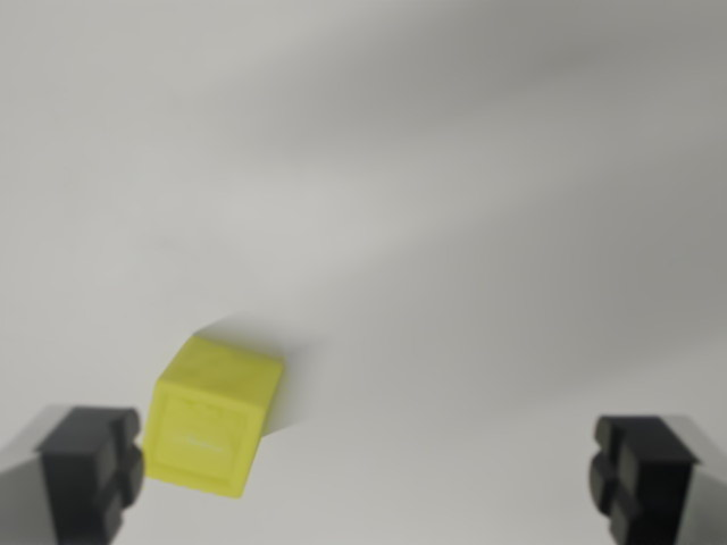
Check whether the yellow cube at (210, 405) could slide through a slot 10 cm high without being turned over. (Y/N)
Y.

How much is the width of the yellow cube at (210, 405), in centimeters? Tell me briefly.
A grasp on the yellow cube at (210, 405) requires a jaw opening of about 5.6 cm.

